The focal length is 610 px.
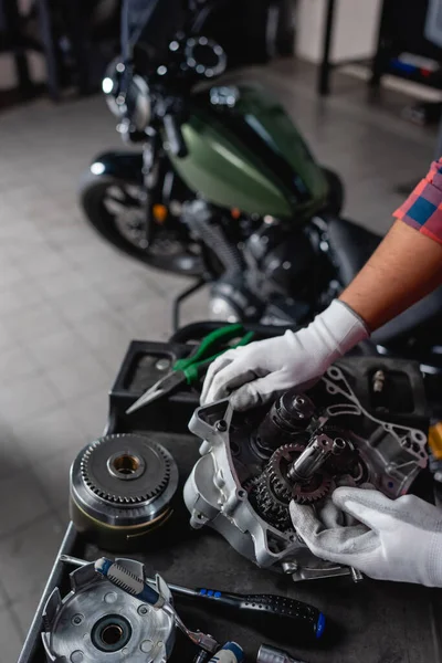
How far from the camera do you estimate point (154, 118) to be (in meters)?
1.78

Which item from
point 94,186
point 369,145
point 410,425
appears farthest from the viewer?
point 369,145

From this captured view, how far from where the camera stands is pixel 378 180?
3158mm

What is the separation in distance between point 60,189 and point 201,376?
7.68ft

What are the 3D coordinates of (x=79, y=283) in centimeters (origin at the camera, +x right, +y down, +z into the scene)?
(-54, -18, 234)

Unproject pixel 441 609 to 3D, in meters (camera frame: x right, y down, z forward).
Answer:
(0.24, 0.30, 0.67)

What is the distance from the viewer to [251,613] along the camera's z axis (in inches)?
24.9

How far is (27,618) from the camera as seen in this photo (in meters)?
1.31

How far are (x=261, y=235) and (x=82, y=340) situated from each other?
0.77m

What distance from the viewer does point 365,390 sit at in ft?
2.72

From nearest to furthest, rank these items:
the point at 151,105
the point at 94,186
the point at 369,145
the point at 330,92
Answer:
the point at 151,105, the point at 94,186, the point at 369,145, the point at 330,92

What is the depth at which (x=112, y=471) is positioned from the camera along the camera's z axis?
2.31 feet

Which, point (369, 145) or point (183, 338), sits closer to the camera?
point (183, 338)

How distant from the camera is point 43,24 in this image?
11.6 feet

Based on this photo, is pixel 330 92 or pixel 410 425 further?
pixel 330 92

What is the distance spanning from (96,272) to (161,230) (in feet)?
1.33

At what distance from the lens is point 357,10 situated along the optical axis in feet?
13.9

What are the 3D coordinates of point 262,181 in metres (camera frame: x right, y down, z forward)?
(0.11, -0.39, 1.60)

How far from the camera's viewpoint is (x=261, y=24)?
4449 mm

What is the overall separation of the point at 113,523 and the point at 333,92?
4059 millimetres

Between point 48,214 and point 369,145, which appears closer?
point 48,214

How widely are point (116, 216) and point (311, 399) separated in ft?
5.80

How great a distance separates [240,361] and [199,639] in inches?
13.7
